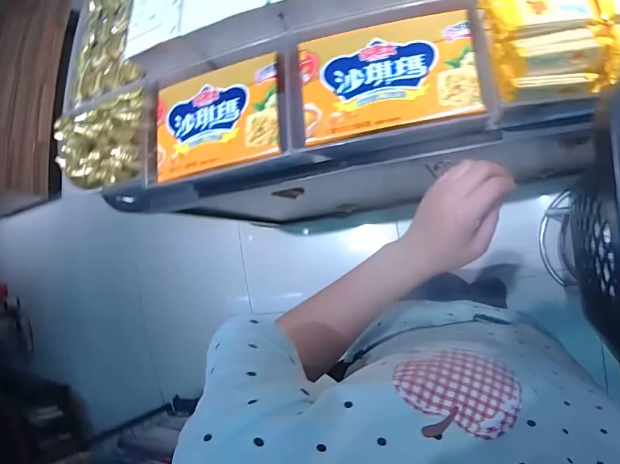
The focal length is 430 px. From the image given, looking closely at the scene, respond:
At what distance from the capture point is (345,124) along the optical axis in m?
0.60

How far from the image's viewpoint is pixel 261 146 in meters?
0.66

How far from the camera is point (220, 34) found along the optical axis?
0.64 m

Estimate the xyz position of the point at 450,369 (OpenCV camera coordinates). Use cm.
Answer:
(7.4, 8.0, 22.6)

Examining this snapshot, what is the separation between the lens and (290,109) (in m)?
0.63

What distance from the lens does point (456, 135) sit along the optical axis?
65.5cm

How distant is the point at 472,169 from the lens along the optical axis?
1.121 ft

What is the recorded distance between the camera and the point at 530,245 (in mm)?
1256

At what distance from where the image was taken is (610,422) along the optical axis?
0.22 metres

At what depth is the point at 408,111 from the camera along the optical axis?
0.58 meters

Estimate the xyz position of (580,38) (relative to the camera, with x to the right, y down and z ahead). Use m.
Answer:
(0.316, -0.236, 0.402)

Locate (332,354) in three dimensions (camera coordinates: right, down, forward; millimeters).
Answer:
(16, 115, 397)
